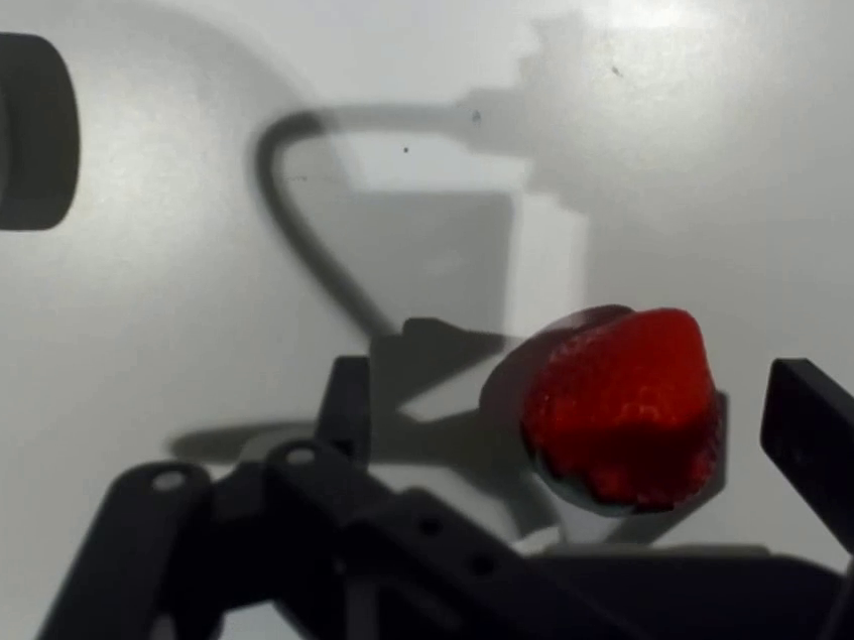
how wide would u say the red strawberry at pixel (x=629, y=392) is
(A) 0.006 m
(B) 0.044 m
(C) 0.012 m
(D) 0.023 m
(B) 0.044 m

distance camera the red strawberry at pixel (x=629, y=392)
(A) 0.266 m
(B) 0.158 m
(B) 0.158 m

